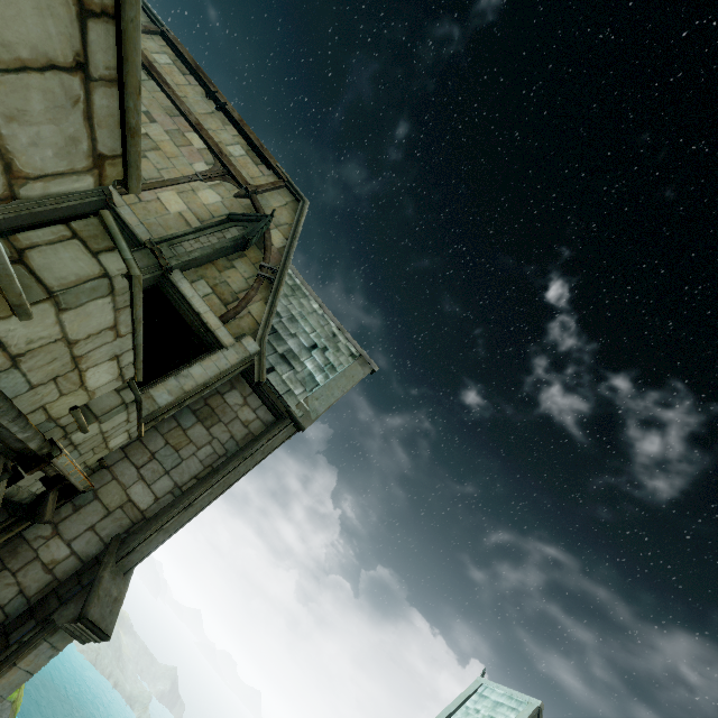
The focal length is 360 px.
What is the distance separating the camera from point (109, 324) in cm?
346

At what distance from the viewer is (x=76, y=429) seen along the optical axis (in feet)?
16.7

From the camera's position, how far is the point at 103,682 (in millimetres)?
70188

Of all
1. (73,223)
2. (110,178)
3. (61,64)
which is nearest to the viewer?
(61,64)

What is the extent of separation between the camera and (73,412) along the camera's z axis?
4.44 metres

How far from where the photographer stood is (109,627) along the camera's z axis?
265 inches

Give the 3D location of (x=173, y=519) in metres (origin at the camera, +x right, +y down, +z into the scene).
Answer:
(-4.12, 3.57, 7.96)

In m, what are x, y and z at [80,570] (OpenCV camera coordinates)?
(-5.45, 4.14, 7.02)

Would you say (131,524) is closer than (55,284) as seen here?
No

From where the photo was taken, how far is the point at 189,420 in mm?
9086

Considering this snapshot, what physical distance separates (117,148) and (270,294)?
9378 millimetres

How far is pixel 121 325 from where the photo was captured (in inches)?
142

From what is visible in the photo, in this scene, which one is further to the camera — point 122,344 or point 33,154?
point 122,344

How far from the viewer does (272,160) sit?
13.7 meters

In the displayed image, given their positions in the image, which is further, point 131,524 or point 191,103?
point 191,103

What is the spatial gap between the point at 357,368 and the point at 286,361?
11.1ft

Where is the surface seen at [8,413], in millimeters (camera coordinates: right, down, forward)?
(-3195, 496, 3271)

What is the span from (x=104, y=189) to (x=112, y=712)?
103 metres

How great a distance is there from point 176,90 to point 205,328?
9.91 meters

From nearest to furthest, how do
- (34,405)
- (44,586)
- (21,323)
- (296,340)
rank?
(21,323), (34,405), (44,586), (296,340)

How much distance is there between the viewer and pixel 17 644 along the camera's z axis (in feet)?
19.8

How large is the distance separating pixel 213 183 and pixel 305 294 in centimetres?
496

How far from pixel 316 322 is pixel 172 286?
545 centimetres
